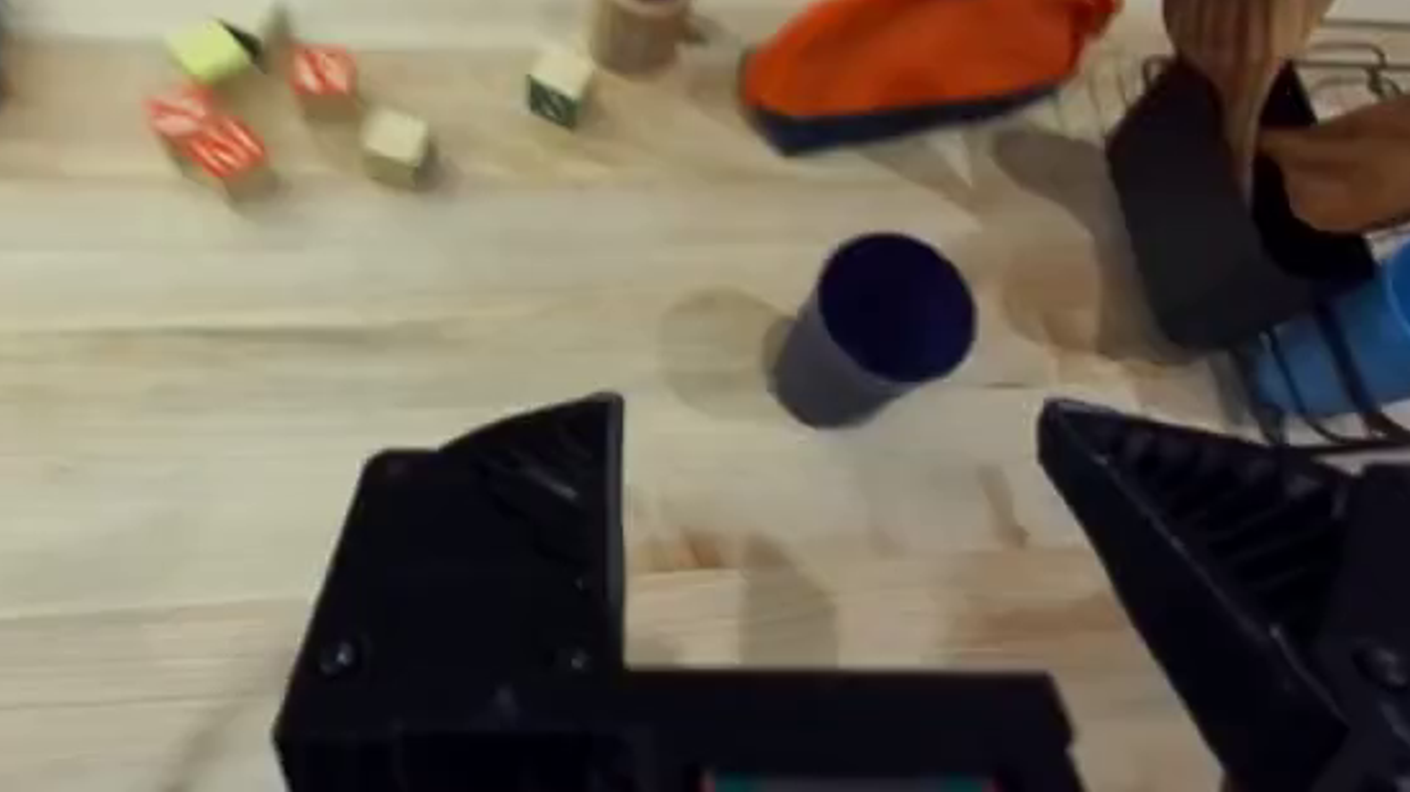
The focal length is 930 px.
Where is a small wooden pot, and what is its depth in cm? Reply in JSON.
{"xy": [642, 24], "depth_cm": 53.6}
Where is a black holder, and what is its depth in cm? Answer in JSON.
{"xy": [1244, 270], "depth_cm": 44.9}
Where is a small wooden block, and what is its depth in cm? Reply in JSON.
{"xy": [562, 73], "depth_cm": 53.3}
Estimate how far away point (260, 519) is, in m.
0.444
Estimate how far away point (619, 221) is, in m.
0.536
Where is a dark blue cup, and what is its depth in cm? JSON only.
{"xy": [880, 334], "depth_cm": 48.5}
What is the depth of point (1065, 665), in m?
0.477
